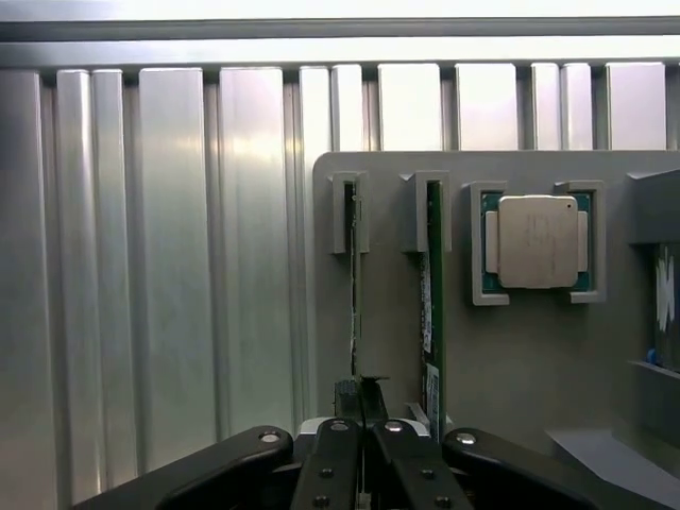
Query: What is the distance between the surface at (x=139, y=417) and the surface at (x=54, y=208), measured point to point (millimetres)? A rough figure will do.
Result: Approximately 112 mm
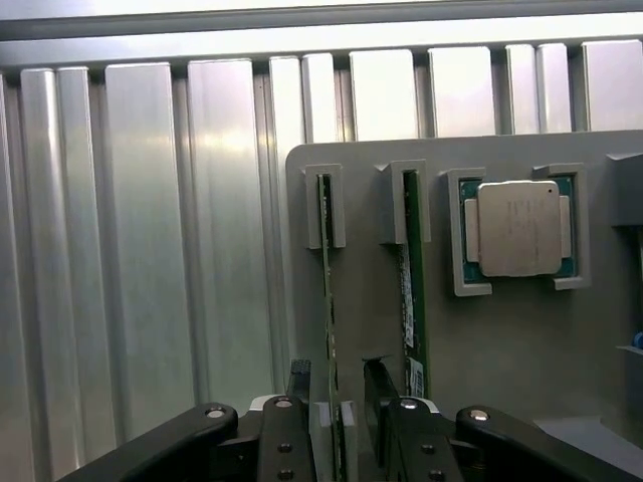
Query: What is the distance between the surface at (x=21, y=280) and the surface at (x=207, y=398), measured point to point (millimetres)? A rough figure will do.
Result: Approximately 107 mm
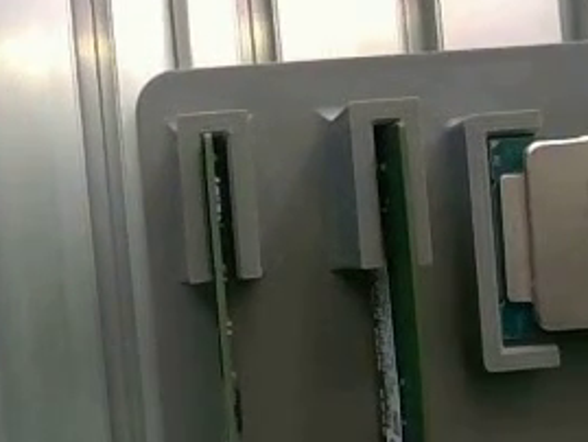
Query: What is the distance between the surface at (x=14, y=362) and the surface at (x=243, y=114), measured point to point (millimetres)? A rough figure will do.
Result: Approximately 82 mm
